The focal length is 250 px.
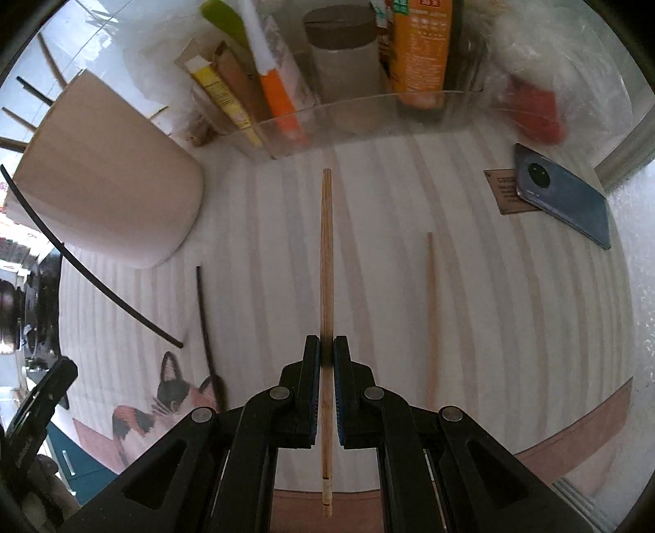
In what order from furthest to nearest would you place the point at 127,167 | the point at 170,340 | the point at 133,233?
the point at 170,340 > the point at 133,233 > the point at 127,167

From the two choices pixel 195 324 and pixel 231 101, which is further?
pixel 195 324

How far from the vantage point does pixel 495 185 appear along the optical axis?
201 mm

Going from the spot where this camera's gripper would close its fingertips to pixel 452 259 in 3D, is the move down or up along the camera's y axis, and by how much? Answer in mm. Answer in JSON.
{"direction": "up", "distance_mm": 52}

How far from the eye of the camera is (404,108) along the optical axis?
7.35 inches

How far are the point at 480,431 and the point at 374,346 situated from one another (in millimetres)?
149

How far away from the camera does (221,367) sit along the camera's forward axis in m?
0.22

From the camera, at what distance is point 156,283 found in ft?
0.83

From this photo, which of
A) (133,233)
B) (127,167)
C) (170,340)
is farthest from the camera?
(170,340)

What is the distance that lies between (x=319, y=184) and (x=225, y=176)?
11.5 centimetres

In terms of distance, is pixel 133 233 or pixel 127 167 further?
pixel 133 233

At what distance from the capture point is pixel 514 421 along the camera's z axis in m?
0.16

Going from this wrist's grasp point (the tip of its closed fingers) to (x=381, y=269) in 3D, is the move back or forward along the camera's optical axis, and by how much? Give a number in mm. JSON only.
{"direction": "forward", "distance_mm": 81}

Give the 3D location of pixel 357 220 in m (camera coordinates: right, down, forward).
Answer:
(0.026, -0.050, 0.221)

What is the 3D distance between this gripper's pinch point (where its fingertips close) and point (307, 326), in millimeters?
88

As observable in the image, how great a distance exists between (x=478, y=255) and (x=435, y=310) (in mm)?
65

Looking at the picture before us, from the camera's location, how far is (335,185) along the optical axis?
23.0cm

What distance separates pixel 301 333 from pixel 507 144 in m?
0.30

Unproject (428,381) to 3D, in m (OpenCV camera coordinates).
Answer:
(0.085, 0.088, 0.188)

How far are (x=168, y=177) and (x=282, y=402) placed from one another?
0.23m

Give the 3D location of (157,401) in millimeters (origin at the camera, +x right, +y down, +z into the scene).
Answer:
(-208, 152, 230)

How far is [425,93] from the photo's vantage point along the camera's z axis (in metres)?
0.17

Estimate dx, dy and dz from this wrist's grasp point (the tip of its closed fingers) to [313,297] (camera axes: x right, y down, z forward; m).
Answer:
(-0.013, -0.019, 0.088)

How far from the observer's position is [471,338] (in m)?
0.19

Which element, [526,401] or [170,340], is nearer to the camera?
[526,401]

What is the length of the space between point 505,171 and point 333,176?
186 mm

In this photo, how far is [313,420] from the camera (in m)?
0.07
